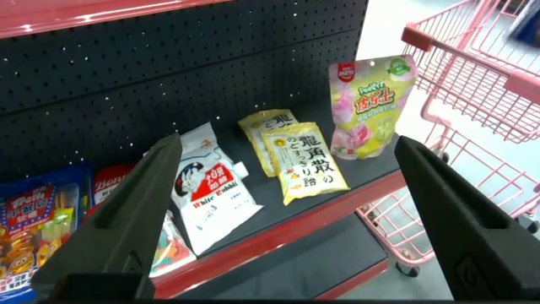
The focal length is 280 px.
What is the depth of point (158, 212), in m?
0.097
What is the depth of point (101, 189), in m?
0.529
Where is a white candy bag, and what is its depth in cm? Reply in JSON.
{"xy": [211, 190], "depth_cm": 49.3}
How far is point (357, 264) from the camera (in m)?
0.849
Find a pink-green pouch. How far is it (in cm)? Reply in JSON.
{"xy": [370, 106], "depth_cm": 52.9}
